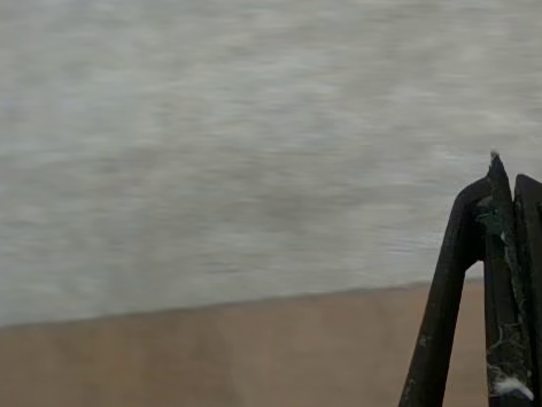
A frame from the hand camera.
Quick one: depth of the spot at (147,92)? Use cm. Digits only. 49.6
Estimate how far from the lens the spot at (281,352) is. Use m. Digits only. 0.553
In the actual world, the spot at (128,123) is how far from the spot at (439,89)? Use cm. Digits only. 19.9
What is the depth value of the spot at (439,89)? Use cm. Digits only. 44.6
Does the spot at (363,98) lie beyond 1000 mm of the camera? No.
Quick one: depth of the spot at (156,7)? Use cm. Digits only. 47.4
